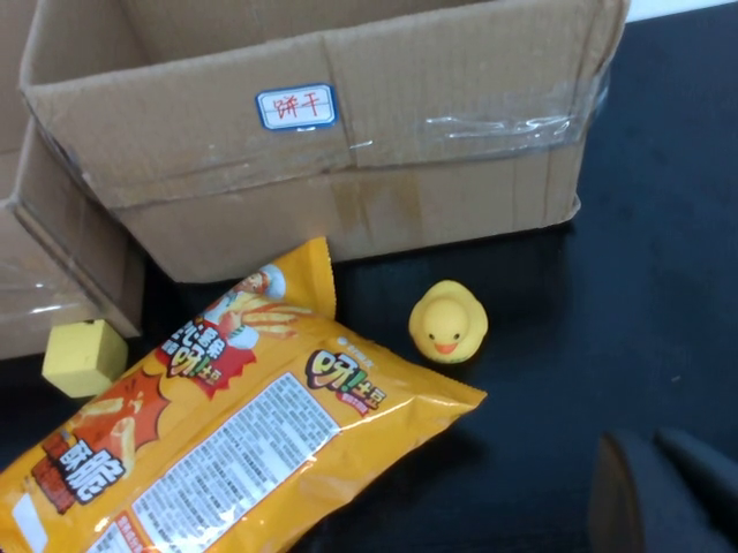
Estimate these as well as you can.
How far are the surface at x=547, y=298 and the white label located at x=298, y=108 from each other?
About 202mm.
How far are the surface at x=143, y=398 and the surface at x=83, y=206 from each other?
About 123mm.
How far are the surface at x=522, y=325 and the surface at x=615, y=487 from each other?
About 339mm.
How far are the surface at x=520, y=322 and the surface at x=334, y=484 from each other?
About 162mm.
